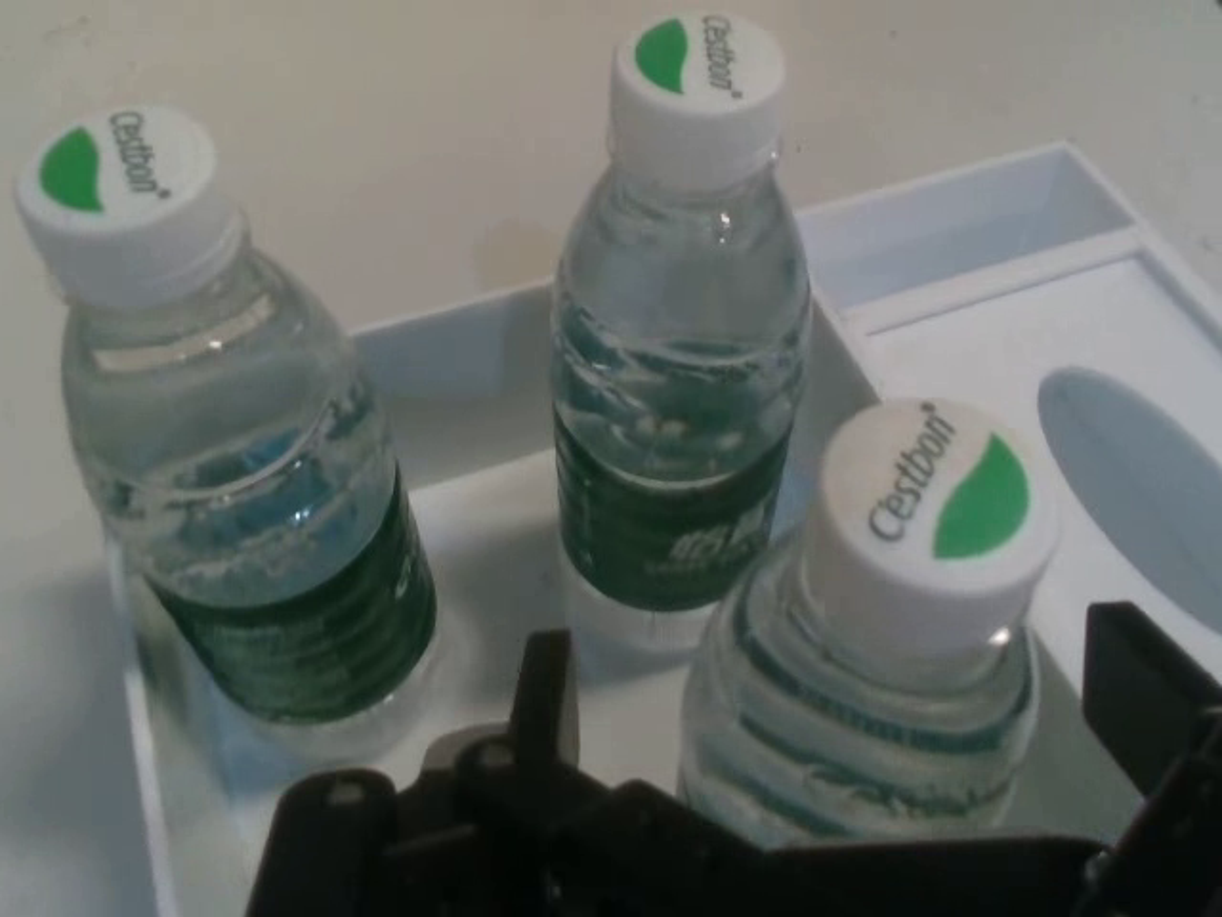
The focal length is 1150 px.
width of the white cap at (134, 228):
29 millimetres
